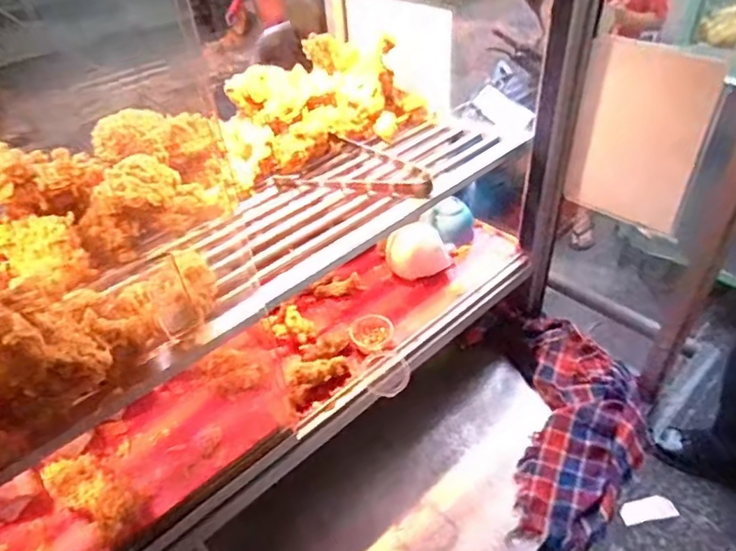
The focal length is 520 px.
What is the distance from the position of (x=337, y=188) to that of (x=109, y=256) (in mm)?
269

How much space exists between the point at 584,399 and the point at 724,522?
1.12 metres

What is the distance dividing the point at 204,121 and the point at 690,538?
1.59m

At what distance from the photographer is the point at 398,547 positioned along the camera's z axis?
24.33 inches

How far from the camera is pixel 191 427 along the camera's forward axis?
0.58 meters

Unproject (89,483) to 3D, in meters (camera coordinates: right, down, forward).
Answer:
(-0.273, 0.205, 0.515)

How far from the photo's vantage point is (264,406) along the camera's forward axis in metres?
0.59

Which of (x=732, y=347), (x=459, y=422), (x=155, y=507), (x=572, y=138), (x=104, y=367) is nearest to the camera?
(x=104, y=367)

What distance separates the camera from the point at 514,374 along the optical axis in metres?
0.78

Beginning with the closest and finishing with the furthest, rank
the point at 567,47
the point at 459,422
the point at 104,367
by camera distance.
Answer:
the point at 104,367, the point at 567,47, the point at 459,422

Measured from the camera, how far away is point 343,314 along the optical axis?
0.73 m

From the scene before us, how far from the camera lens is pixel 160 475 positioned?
54.3cm

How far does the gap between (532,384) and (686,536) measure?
1059 mm

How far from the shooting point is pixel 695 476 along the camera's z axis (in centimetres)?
150.5

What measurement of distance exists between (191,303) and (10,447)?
0.16 metres

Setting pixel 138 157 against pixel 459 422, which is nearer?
pixel 138 157

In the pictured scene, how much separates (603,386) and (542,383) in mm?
81

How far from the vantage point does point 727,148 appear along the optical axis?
1.729ft

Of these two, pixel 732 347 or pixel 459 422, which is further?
pixel 732 347

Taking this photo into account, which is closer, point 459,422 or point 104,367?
point 104,367

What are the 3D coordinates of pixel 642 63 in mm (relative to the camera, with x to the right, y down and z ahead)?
(293, -226, 560)

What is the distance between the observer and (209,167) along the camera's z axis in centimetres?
69.4

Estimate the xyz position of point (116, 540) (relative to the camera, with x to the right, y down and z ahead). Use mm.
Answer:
(-234, 247, 490)
